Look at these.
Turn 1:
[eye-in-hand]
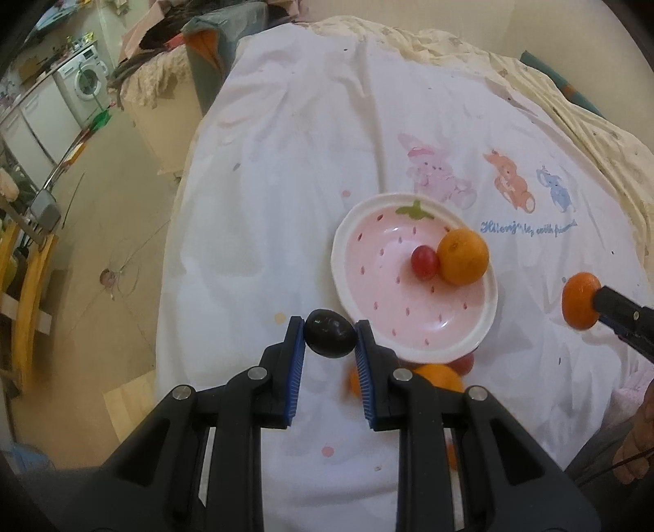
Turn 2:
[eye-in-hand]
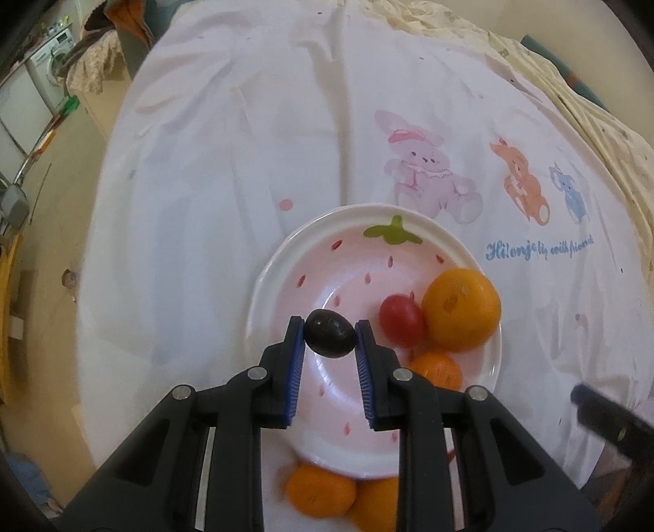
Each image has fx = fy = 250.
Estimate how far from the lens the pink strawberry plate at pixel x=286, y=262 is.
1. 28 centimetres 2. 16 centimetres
2. 16 centimetres
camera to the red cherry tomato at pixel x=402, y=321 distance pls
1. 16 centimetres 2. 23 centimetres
1. 16 centimetres
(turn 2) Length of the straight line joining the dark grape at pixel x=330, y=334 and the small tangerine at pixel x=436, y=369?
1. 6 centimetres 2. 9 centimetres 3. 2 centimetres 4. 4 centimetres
2. 9 centimetres
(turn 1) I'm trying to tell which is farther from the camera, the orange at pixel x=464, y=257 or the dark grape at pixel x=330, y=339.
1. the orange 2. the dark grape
1. the orange
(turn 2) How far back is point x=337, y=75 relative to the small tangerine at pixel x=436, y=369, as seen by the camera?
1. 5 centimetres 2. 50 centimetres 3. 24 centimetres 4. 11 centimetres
4. 11 centimetres
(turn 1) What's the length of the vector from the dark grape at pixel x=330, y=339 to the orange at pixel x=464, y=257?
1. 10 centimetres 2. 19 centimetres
2. 19 centimetres
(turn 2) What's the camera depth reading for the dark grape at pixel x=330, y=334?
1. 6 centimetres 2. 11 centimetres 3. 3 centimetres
2. 11 centimetres
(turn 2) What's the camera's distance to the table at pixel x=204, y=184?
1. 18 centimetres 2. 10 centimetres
1. 18 centimetres
